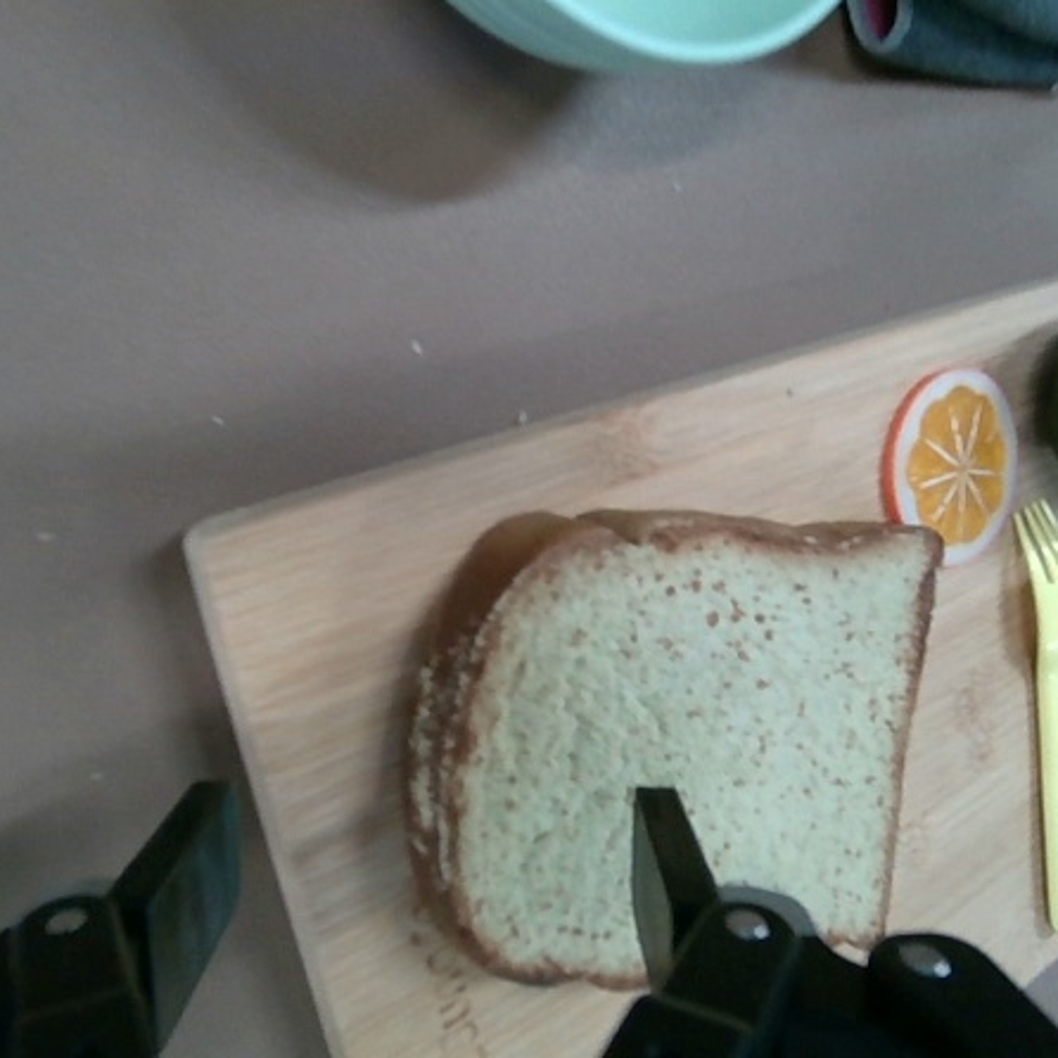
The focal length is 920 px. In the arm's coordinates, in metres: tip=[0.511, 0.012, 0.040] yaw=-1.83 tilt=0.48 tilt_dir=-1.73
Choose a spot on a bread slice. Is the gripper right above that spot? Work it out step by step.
Bread slice: pixel (729, 660)
Where the gripper would land: (372, 764)
Gap right in the image ≈ 0.082 m
Gap up in the image ≈ 0.015 m
Image right, in the arm's axes = (cos(yaw), sin(yaw)) = (cos(-1.83), sin(-1.83)) = (-0.256, -0.967)
Image up, in the arm's axes = (-sin(yaw), cos(yaw)) = (0.967, -0.256)
Move = gap right × image right + gap up × image up = 0.082 × (-0.256, -0.967) + 0.015 × (0.967, -0.256) = (-0.006, -0.083) m
Goal = tip + move = (0.511, 0.012) + (-0.006, -0.083) = (0.505, -0.071) m
Length of the move = √((-0.006)² + (-0.083)²) = 0.083 m
Lined up (within 0.02 m)? 0.083 ≥ 0.02, so no
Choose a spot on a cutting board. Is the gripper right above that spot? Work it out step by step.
Cutting board: pixel (319, 584)
Where the gripper would land: (372, 764)
Gap right in the image ≈ -0.011 m
Gap up in the image ≈ 0.040 m
Image right, in the arm's axes = (cos(yaw), sin(yaw)) = (cos(-1.83), sin(-1.83)) = (-0.256, -0.967)
Image up, in the arm's axes = (-sin(yaw), cos(yaw)) = (0.967, -0.256)
Move = gap right × image right + gap up × image up = -0.011 × (-0.256, -0.967) + 0.040 × (0.967, -0.256) = (0.041, 0.000) m
Goal = tip + move = (0.511, 0.012) + (0.041, 0.000) = (0.552, 0.012) m
Length of the move = √(0.041² + 0.000²) = 0.041 m
Lined up (within 0.02 m)? 0.041 ≥ 0.02, so no
